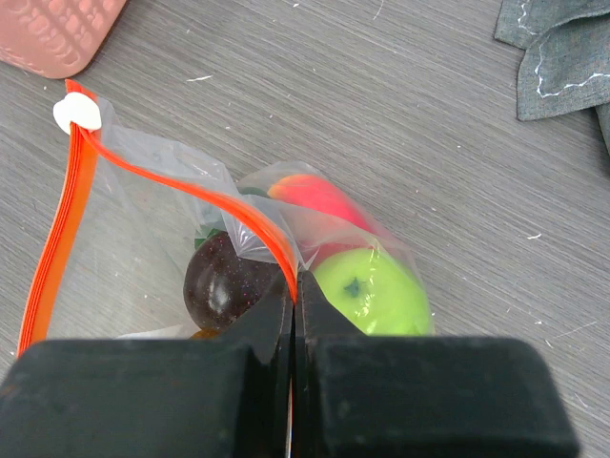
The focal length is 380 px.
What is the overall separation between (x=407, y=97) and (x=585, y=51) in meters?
0.151

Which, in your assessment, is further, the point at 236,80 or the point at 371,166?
the point at 236,80

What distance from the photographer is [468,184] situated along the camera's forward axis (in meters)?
0.330

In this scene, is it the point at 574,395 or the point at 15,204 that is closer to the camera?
the point at 574,395

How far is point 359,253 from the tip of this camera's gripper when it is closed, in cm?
7.7

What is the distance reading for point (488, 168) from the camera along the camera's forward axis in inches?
13.05

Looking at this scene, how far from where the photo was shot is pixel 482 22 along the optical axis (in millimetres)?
358

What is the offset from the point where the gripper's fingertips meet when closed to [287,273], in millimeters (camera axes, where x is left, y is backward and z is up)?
(2, 19, 4)

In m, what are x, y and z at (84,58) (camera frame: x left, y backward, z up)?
(0.210, -0.360, 0.170)

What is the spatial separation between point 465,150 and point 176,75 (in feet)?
0.931

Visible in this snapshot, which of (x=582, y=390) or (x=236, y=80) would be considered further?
(x=236, y=80)

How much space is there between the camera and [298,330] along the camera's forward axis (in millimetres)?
89

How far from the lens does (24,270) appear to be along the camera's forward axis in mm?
339

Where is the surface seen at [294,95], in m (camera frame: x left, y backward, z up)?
(0.005, -0.355, 0.131)

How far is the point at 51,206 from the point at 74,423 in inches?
15.27

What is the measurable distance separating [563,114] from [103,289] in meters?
0.444

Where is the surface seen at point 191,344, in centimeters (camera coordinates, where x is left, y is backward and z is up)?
(1.0, -3.4, -1.0)

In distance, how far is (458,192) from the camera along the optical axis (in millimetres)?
329

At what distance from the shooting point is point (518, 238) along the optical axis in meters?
0.319

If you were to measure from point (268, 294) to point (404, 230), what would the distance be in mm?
235

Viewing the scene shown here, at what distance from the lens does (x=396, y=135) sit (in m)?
0.342

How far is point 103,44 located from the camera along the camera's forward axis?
0.378 meters

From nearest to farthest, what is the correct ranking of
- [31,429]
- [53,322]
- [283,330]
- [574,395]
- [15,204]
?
[31,429], [283,330], [574,395], [53,322], [15,204]

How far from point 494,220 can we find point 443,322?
9.8 centimetres

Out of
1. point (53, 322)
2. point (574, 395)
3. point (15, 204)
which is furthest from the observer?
point (15, 204)

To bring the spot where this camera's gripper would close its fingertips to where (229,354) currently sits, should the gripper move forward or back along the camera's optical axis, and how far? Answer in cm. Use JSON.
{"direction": "back", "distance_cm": 11.2}

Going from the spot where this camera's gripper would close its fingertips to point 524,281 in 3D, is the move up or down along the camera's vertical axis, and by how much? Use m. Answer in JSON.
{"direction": "down", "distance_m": 0.023}
